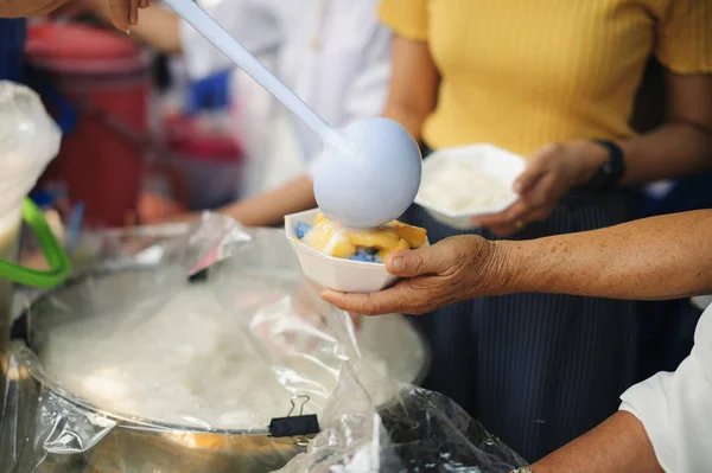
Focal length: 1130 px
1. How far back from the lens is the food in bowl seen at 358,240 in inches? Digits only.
38.8
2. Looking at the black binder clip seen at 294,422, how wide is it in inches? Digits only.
1.7
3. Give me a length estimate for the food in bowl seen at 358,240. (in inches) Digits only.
4.4
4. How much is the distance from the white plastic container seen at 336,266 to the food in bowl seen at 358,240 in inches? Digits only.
1.3
